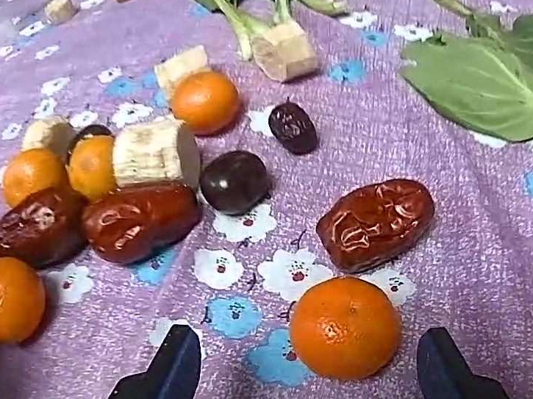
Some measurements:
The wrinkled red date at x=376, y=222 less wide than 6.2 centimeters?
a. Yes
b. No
a. Yes
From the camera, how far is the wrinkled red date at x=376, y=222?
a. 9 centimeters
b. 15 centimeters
b. 15 centimeters
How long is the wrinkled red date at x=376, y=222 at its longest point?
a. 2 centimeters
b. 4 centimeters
b. 4 centimeters
